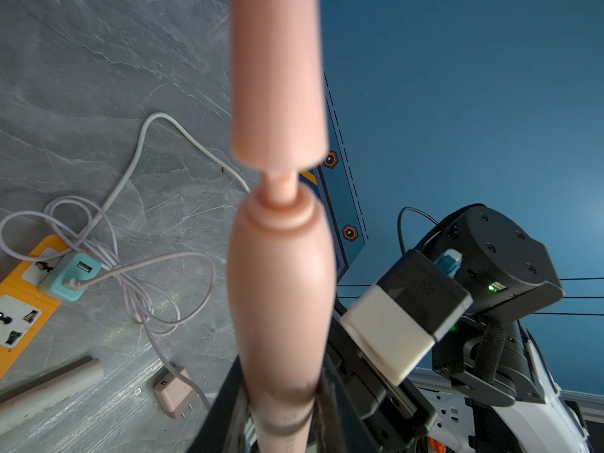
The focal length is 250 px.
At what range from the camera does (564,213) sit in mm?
504

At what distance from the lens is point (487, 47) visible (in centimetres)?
47.4

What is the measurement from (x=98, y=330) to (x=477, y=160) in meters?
0.69

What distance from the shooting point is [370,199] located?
2.156 feet

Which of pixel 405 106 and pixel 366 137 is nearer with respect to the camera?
pixel 405 106

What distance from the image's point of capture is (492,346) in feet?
0.68

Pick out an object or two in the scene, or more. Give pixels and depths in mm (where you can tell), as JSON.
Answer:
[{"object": "teal adapter", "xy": [70, 273], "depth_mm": 219}, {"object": "toothbrush", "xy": [282, 293]}]

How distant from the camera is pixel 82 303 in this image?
27.9 cm

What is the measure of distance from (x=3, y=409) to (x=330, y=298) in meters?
0.34

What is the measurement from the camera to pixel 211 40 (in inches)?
20.13

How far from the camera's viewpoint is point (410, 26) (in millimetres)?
512

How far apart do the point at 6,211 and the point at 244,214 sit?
337 mm

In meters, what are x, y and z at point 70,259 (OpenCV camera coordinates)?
(-0.217, 0.029, 0.222)

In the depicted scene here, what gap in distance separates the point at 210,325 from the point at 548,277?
415 mm

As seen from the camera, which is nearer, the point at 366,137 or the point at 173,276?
the point at 173,276

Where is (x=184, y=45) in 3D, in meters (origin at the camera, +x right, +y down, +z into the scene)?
(-0.220, -0.314, 0.450)

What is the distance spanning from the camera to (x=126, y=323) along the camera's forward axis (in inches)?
12.43

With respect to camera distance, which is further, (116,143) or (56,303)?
(116,143)
